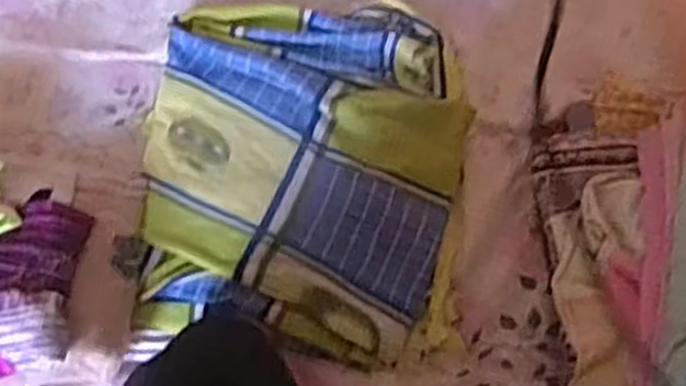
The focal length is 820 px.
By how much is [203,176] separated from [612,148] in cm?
47.7

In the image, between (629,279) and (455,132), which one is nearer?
(629,279)

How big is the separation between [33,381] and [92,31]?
0.44 meters

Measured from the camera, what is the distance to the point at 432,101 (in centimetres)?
100.7

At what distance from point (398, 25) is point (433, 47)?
0.170ft

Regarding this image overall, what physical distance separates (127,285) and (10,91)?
31.1 cm

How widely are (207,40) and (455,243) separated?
0.39 m

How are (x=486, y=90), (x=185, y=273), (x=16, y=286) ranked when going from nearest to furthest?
(x=16, y=286)
(x=185, y=273)
(x=486, y=90)

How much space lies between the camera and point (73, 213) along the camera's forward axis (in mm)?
887

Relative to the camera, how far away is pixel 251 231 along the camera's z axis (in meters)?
0.94

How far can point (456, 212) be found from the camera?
3.277 feet

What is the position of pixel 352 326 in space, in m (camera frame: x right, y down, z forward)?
(0.010, 0.152, 0.942)

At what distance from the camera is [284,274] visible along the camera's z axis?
93.2cm

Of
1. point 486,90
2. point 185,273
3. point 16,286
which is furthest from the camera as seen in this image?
point 486,90

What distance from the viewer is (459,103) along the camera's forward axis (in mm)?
1014

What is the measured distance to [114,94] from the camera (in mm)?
1022

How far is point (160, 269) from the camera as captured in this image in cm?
92.3

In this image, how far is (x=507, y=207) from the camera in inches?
39.52

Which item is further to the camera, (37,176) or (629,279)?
(37,176)

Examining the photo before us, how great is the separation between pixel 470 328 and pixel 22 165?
57.4 centimetres

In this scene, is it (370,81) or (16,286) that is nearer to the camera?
(16,286)

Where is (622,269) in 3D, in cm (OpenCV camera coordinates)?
(28.7, 7.8, 86.3)

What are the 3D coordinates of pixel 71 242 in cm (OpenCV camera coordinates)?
(-29.1, 5.4, 86.9)
